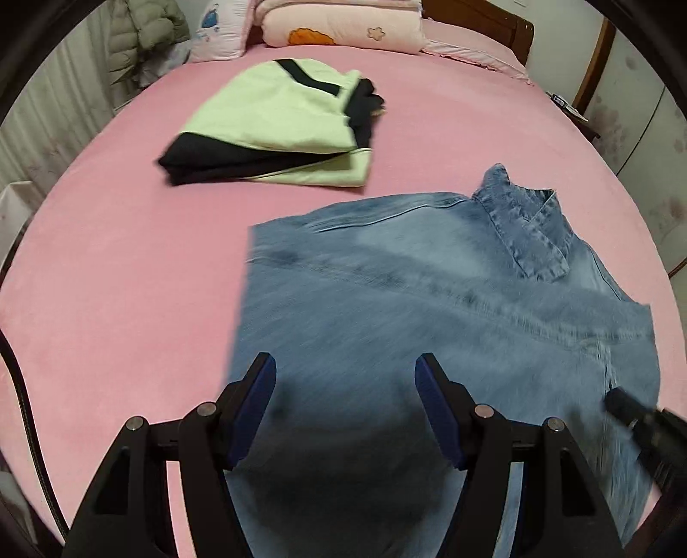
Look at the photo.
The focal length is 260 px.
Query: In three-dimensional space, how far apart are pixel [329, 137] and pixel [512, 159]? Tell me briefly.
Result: Around 31.0 cm.
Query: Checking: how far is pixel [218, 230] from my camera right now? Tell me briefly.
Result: Its depth is about 22.7 cm.
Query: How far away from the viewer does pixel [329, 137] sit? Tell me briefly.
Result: Somewhere near 22.5 cm.
